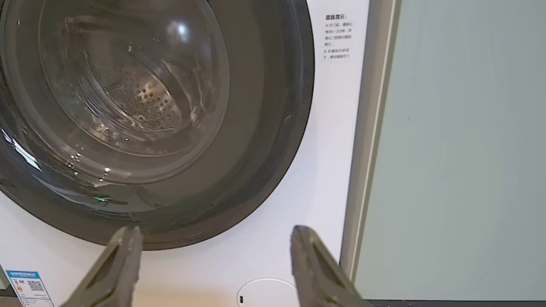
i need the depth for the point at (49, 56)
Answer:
46.0 cm
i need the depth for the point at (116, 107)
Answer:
49.9 cm
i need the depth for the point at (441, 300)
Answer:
67.9 cm
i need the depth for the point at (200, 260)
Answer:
59.1 cm
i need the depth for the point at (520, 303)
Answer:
68.9 cm
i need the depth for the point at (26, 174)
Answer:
49.2 cm
